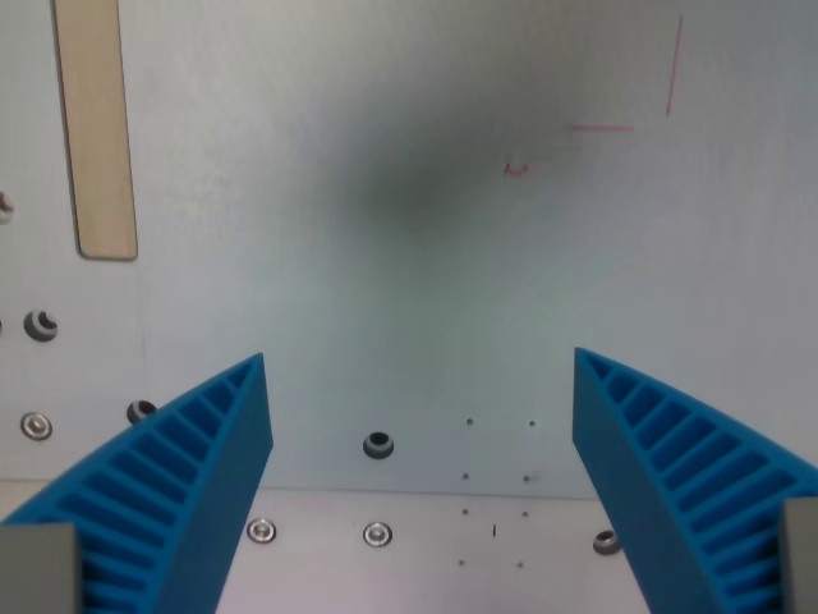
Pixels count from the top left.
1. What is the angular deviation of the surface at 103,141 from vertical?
Approximately 89°
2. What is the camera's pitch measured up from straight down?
Approximately 20°
